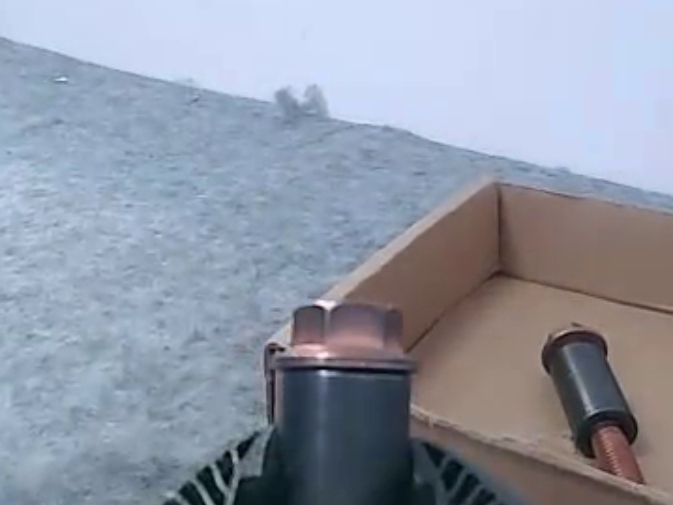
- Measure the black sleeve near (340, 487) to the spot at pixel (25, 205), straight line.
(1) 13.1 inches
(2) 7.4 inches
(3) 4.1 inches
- (1) 13.1 inches
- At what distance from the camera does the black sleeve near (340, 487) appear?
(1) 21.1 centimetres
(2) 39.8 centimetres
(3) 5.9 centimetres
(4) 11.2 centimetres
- (4) 11.2 centimetres
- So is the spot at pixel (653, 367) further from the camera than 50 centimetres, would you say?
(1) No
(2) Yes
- (1) No
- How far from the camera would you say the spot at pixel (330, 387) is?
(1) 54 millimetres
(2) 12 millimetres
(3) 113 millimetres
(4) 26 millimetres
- (3) 113 millimetres
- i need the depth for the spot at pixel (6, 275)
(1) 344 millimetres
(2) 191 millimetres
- (1) 344 millimetres
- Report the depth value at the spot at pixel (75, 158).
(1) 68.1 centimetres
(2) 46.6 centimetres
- (2) 46.6 centimetres
